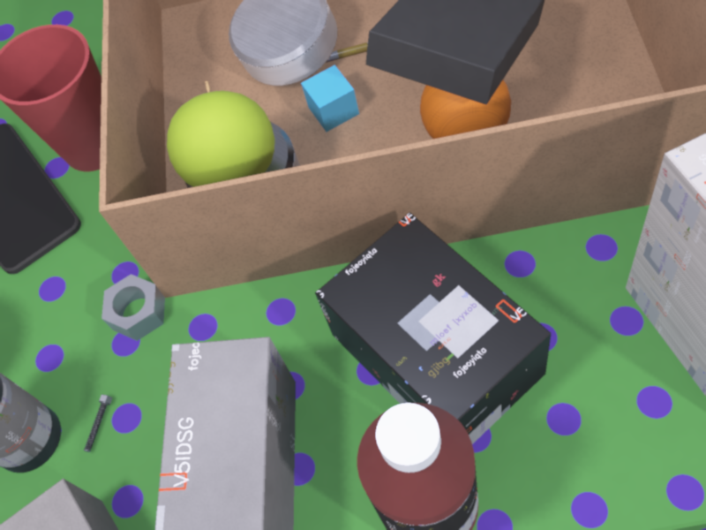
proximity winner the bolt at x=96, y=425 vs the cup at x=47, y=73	bolt
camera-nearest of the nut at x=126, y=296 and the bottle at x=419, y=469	bottle
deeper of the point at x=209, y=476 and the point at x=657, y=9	point at x=657, y=9
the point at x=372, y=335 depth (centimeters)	50.9
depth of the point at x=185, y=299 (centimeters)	62.0
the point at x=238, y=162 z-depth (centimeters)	56.0
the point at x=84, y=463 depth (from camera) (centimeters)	57.0
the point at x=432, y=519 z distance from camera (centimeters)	42.7
